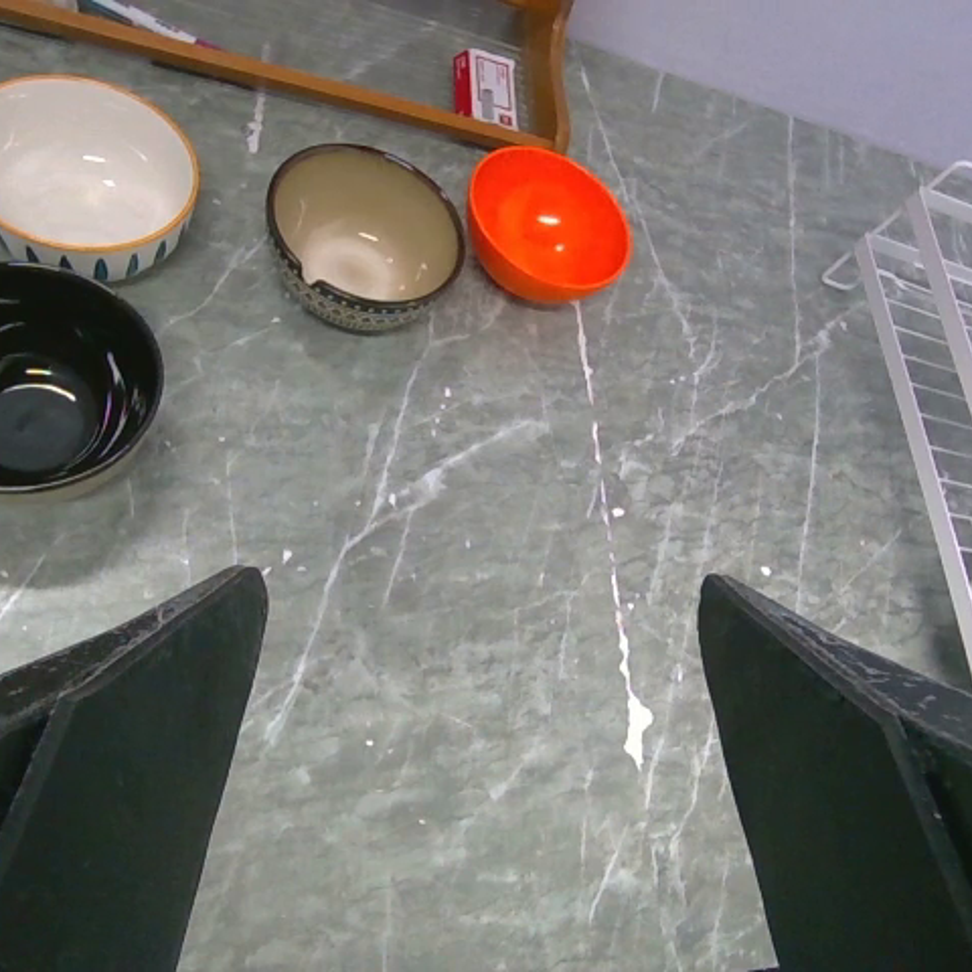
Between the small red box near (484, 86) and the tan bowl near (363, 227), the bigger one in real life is the tan bowl.
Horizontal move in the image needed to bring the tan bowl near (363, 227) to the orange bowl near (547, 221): right.
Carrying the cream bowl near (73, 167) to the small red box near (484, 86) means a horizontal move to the right in the frame.
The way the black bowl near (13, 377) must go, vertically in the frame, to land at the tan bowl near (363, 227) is up.
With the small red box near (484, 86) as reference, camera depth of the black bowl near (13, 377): closer.
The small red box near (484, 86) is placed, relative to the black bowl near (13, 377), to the right in this shot.
